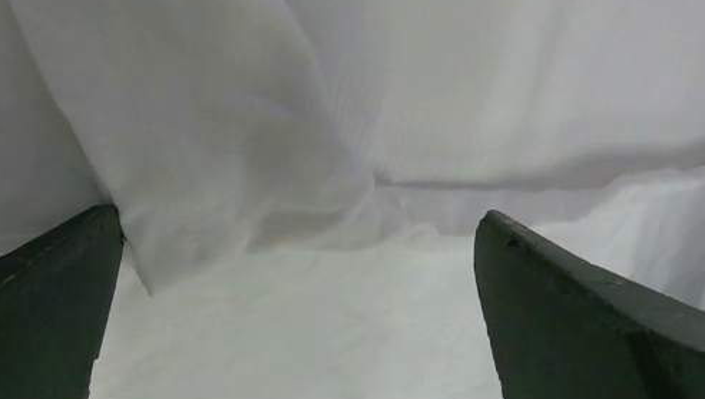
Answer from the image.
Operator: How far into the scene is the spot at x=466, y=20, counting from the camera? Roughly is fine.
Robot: 19 centimetres
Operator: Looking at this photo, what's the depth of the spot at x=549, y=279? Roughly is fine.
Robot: 11 centimetres
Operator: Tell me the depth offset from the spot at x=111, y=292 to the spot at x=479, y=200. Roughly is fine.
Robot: 9 centimetres
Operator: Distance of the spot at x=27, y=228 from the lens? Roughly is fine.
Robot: 14 centimetres
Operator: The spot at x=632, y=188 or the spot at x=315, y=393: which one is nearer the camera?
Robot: the spot at x=315, y=393
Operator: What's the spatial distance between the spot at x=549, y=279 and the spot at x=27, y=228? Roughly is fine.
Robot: 11 centimetres
